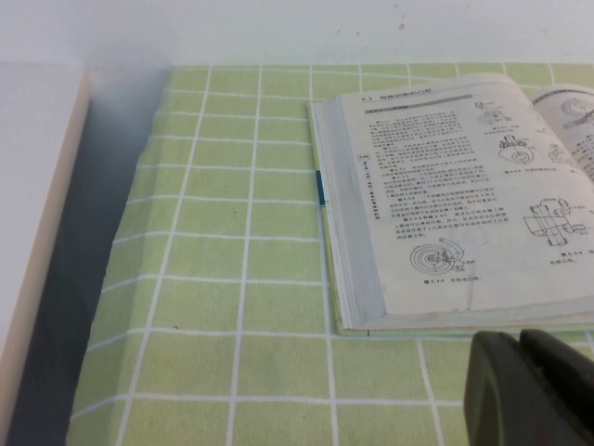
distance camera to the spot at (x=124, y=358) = 12 inches.
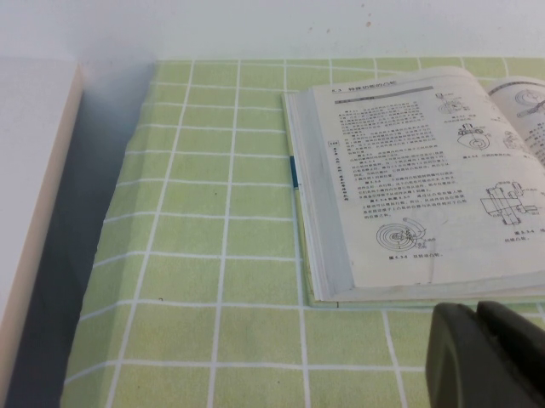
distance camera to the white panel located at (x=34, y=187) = 16 inches.
